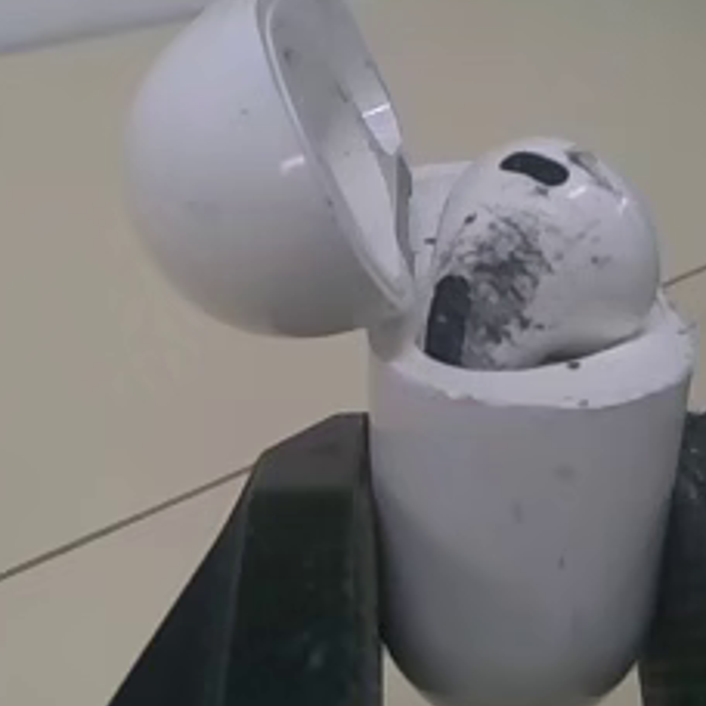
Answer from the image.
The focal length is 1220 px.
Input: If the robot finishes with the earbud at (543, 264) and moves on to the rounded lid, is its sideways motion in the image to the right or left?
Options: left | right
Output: left
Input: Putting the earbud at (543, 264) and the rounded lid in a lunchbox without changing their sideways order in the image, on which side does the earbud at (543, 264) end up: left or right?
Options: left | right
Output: right
